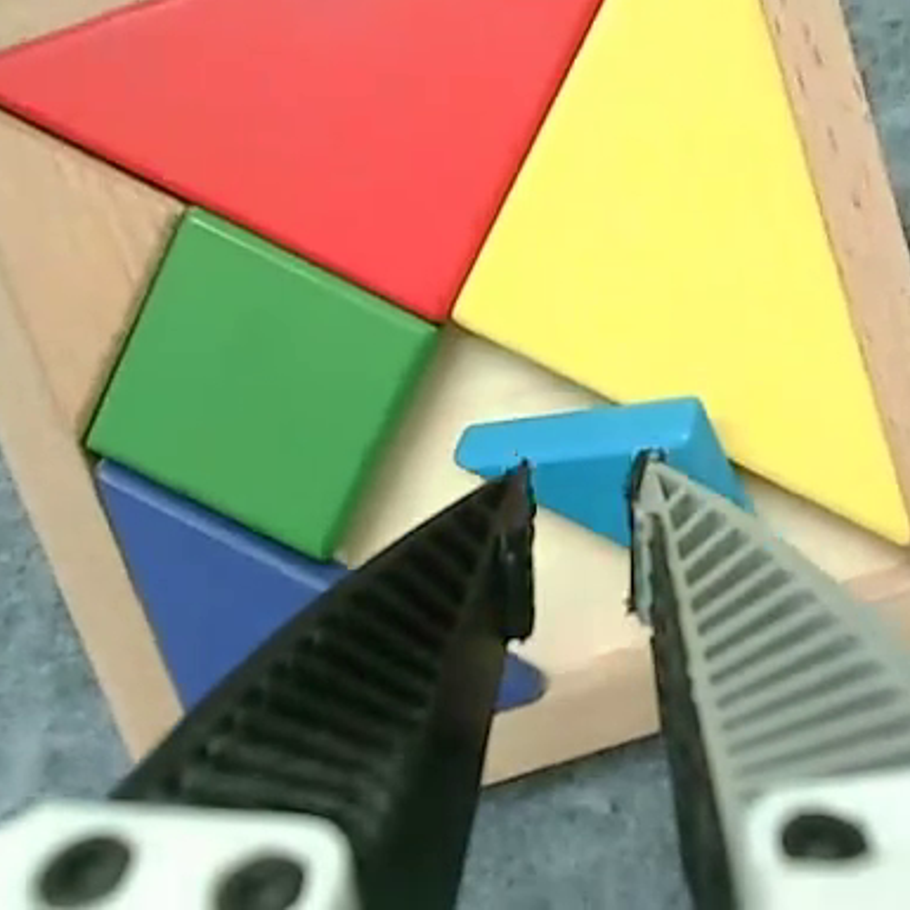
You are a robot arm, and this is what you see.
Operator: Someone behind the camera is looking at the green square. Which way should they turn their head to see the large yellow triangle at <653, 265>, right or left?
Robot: Right.
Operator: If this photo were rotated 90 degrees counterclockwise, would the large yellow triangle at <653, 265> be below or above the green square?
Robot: Above.
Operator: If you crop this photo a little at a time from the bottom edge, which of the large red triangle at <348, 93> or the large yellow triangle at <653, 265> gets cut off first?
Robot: The large yellow triangle.
